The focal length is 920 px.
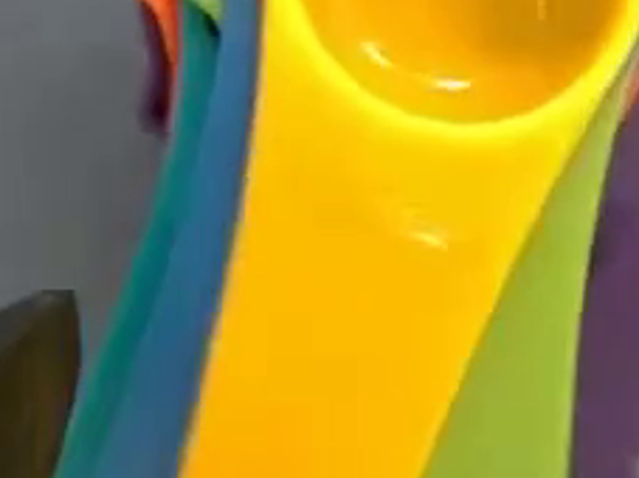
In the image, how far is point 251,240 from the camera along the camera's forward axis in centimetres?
12.2

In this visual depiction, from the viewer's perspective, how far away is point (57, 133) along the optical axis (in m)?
0.200

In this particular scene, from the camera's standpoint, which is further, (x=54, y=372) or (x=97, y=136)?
(x=97, y=136)

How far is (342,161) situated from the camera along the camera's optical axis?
12.0 cm

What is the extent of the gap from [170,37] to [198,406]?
5.5cm

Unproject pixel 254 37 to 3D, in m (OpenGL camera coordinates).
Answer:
(-0.009, 0.027, -0.122)

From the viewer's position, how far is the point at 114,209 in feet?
0.655

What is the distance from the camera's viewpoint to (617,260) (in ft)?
0.487

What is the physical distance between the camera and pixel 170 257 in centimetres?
12.7

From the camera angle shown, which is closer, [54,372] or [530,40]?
[54,372]

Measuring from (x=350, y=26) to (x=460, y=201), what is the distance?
0.098 feet

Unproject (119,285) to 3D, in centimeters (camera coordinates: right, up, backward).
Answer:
(-4.2, -1.0, -19.9)

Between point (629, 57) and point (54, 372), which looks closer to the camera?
point (54, 372)

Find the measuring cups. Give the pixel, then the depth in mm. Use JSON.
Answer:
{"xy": [401, 105], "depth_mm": 122}

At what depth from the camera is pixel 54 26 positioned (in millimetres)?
201

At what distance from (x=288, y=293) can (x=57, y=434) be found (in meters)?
0.034

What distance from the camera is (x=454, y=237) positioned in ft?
0.398

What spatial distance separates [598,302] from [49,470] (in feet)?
0.292
